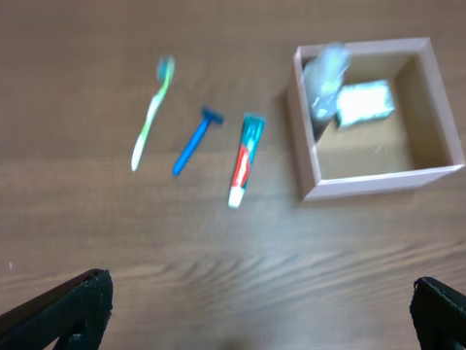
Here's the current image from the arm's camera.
If the picture were mirrored vertically, on which side of the bottle at <324, 69> would the teal toothpaste tube at <253, 122> show up, left or right?

Left

Swiping the bottle at <324, 69> away from the gripper: right or left, from the camera's view?

Right

